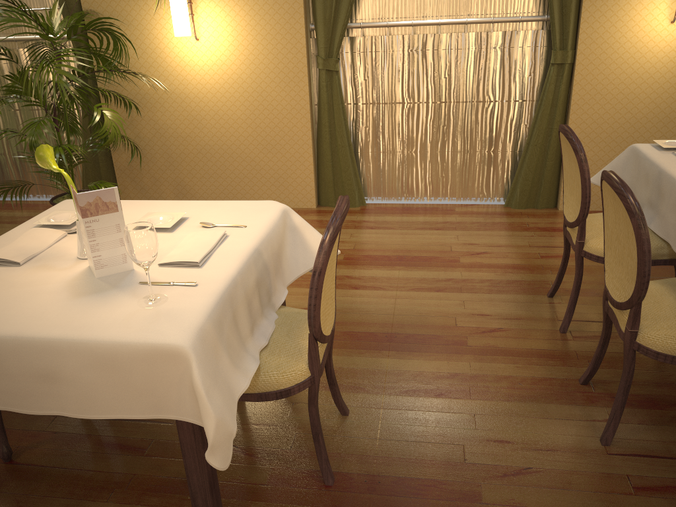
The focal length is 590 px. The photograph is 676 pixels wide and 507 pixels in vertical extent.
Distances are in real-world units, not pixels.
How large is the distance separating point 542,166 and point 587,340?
1.89m

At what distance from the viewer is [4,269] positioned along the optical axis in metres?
1.91

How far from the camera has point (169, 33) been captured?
14.0ft

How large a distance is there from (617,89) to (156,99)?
131 inches

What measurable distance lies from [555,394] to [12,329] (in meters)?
1.97

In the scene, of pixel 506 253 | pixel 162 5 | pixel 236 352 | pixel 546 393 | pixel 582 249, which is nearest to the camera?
pixel 236 352

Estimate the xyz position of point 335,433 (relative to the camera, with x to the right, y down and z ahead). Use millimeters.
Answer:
(-11, 686, 2231)

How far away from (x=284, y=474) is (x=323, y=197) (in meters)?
2.86

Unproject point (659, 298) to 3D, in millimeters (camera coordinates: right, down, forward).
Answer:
(1135, 160, 2069)

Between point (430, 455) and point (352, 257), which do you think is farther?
point (352, 257)

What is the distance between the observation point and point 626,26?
3.80m

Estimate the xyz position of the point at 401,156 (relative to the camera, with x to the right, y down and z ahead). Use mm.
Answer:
(495, -756, 4548)

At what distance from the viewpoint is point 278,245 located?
221 cm

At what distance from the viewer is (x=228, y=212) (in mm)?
2325

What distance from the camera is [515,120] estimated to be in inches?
170

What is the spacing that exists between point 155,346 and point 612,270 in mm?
1585

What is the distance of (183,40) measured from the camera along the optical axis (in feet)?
14.0

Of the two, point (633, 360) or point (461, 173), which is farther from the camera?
point (461, 173)

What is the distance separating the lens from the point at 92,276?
1830mm

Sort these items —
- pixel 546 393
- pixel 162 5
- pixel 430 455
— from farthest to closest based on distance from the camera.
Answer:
pixel 162 5
pixel 546 393
pixel 430 455

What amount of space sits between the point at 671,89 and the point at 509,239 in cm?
149

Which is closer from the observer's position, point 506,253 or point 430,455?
point 430,455

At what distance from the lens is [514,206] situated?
4.41 meters
